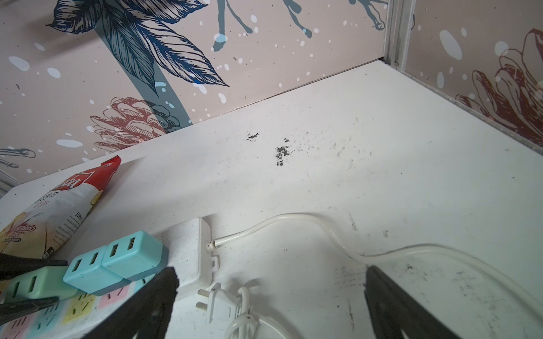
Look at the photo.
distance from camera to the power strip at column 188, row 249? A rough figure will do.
Around 22 centimeters.
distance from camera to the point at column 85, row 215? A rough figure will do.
Around 37 centimeters.
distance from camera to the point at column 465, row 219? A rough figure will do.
Around 19 centimeters.
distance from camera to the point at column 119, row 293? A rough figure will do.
Around 21 centimeters.
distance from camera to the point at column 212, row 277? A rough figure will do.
Around 22 centimeters.
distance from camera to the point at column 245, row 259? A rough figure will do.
Around 23 centimeters.
